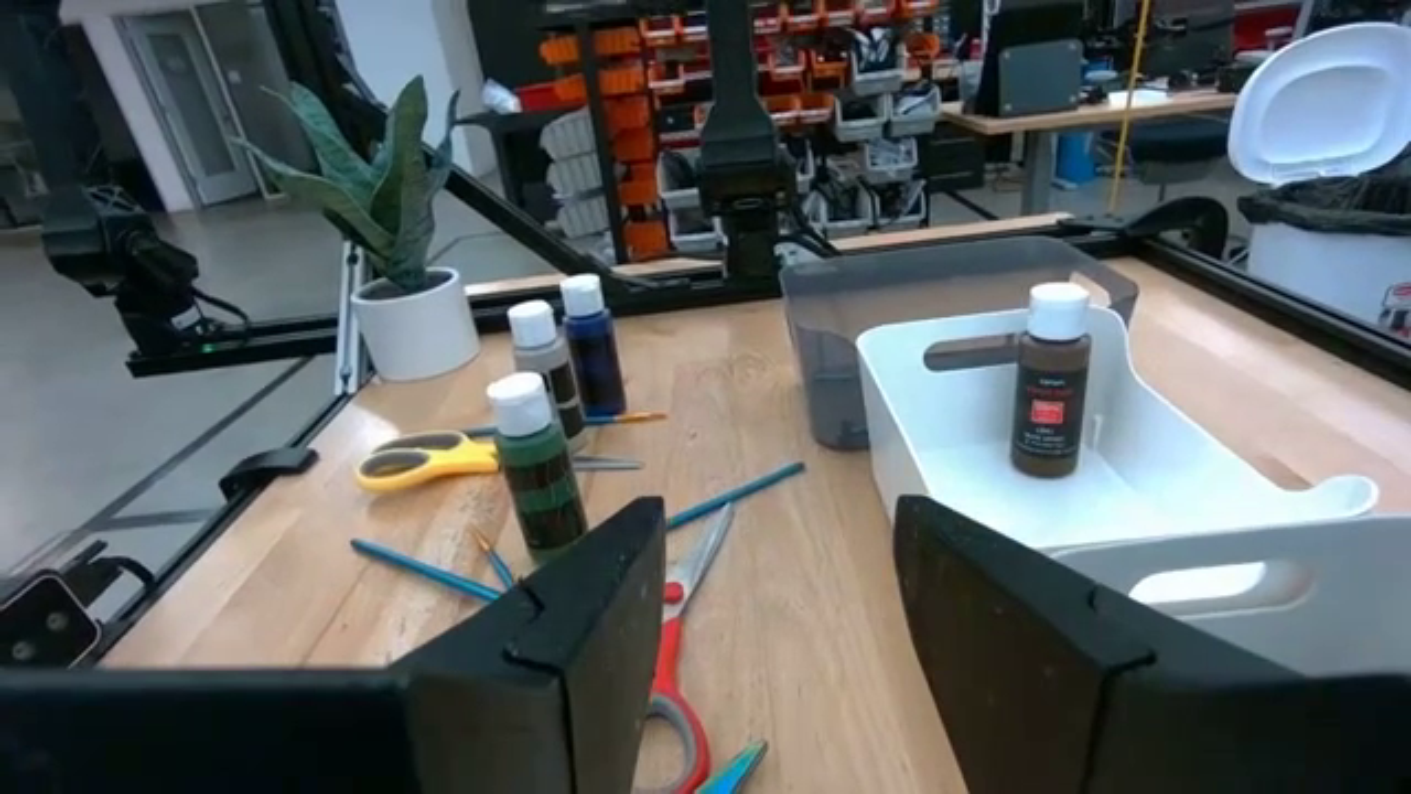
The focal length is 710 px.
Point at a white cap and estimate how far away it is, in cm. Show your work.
Location: (1061, 298)
Opposite edges: (1059, 283), (1059, 340)
Apparent size = 340 − 283 = 57 px
True size ≈ 2.8 cm
Distance from the camera = focal length × true size / apparent size = 710 × 2.8 / 57 = 34.9 cm
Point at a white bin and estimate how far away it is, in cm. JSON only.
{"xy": [1319, 124], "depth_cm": 178.7}
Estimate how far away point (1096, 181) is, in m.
3.55
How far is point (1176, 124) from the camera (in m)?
2.80
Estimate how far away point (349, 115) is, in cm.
62.3
